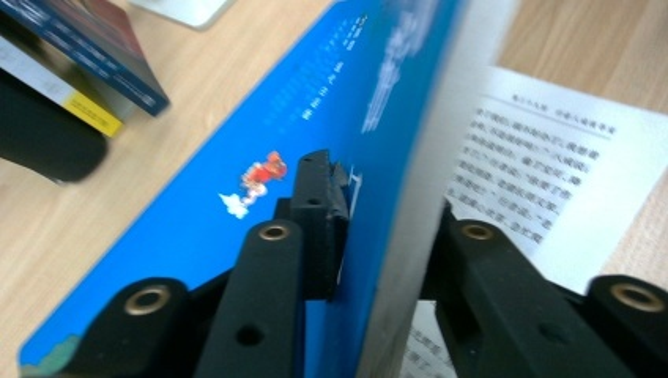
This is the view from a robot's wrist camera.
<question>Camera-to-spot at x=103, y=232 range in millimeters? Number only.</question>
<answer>212</answer>
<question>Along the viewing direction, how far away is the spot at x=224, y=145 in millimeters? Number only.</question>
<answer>207</answer>
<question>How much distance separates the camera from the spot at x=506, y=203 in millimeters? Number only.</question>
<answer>147</answer>
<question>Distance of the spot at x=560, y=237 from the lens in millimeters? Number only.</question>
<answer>136</answer>
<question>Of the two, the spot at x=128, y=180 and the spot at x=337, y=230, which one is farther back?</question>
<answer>spot at x=128, y=180</answer>
